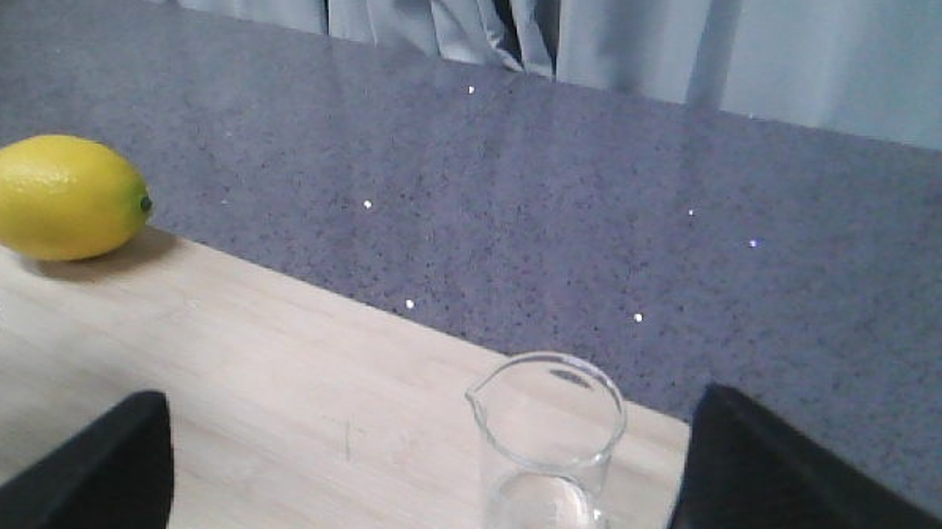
Exercise: find the lateral displacement from the fingertips to the lemon. Left 18.2 centimeters.
How far does the lemon lie from the point of view of this shot? 38.0 centimeters.
